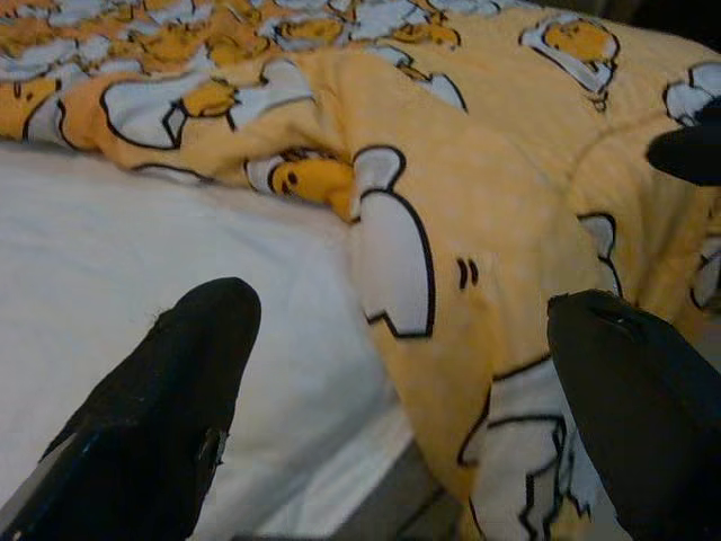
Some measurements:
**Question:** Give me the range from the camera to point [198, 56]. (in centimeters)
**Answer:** 66.9 centimeters

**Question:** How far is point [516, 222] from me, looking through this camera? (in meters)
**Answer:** 0.338 meters

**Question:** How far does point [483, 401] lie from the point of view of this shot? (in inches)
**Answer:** 13.1 inches

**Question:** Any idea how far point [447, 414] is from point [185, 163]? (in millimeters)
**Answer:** 334 millimeters

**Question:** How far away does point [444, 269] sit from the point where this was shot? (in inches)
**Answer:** 12.7 inches

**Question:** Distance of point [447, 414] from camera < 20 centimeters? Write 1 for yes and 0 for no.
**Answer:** 0

